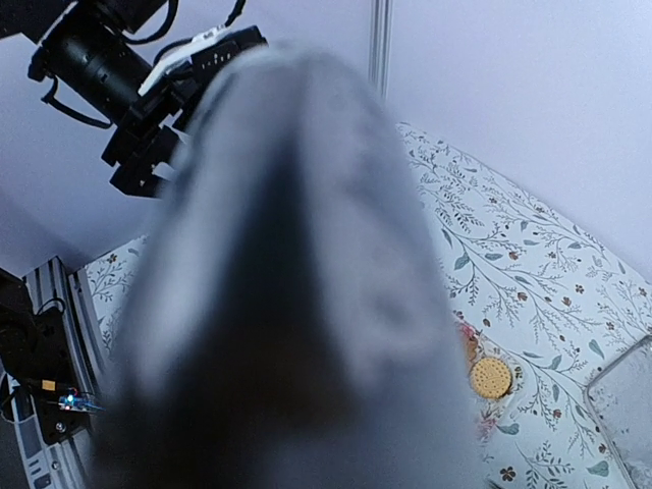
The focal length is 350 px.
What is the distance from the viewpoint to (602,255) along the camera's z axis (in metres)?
0.458

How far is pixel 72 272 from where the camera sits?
1.644 ft

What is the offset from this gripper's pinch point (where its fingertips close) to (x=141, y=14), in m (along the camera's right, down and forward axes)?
(-0.155, -0.240, 0.122)

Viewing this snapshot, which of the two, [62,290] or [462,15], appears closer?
[62,290]

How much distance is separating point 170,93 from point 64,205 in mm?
364

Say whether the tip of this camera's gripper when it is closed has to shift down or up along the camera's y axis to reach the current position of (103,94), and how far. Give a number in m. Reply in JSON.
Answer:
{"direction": "up", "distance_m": 0.168}

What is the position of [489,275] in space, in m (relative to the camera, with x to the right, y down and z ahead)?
(0.221, 0.045, 0.438)

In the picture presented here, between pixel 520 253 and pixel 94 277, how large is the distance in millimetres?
639

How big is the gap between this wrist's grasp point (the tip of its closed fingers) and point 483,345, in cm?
32.8

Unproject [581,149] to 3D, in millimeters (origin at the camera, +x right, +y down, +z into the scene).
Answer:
(417, -153, 451)

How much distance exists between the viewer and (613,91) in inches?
14.16

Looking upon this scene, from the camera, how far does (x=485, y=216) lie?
1.709 ft

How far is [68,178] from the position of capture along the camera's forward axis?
0.417 meters

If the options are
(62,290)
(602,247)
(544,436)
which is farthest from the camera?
(602,247)

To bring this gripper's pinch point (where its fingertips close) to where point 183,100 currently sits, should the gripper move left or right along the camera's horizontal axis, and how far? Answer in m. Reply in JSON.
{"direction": "left", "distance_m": 0.110}

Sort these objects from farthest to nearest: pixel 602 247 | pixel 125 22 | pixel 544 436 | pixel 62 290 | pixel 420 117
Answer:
pixel 420 117 > pixel 602 247 > pixel 62 290 > pixel 544 436 > pixel 125 22

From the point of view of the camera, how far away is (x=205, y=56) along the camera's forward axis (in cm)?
20.6

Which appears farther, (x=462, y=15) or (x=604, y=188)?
(x=462, y=15)

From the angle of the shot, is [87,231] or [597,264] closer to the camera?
[597,264]

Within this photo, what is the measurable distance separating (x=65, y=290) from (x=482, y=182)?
0.734m

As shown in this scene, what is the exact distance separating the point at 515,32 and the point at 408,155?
31.2 centimetres

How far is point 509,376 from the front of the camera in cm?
32.4

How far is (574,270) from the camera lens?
1.439 ft

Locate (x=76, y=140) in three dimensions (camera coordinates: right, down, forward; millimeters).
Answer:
(-362, -148, 397)

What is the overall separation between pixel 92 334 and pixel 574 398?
605 millimetres

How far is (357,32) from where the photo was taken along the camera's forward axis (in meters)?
0.616

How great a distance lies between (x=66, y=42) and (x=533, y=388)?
0.556 metres
